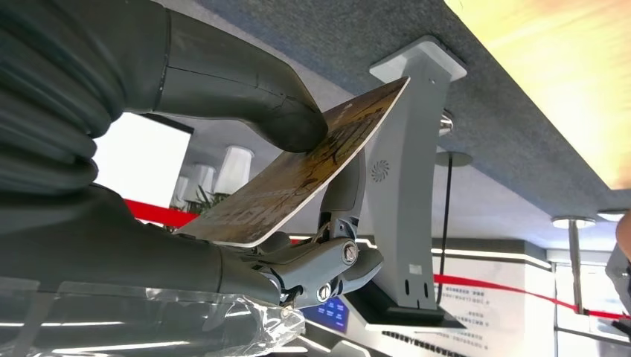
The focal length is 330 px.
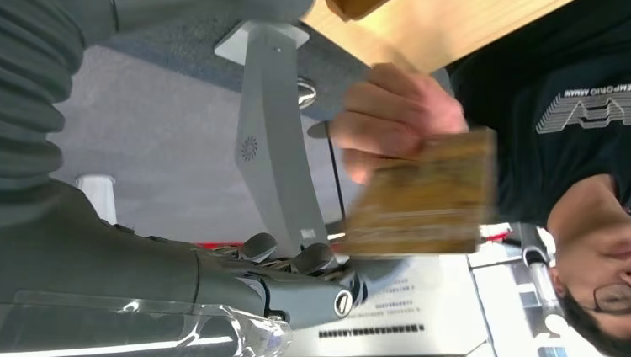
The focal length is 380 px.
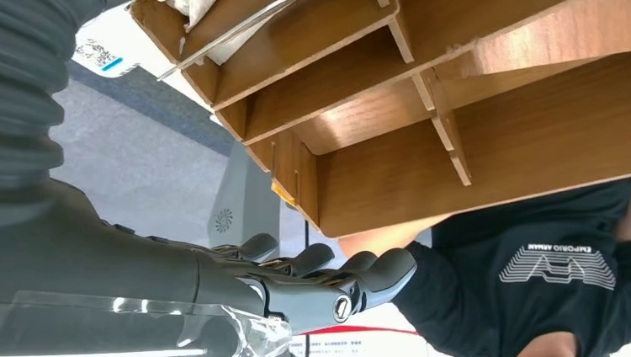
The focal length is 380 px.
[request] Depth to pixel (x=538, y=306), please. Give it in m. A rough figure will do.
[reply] 0.7 m.
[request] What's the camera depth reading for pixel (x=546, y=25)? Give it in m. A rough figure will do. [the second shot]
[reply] 0.7 m.
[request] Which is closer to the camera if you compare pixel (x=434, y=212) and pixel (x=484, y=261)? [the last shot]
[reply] Pixel (x=434, y=212).
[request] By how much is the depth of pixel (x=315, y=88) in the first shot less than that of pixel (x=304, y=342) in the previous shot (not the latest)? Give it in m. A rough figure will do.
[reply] 4.8 m.
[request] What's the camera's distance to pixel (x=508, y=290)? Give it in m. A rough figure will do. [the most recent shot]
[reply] 0.7 m.
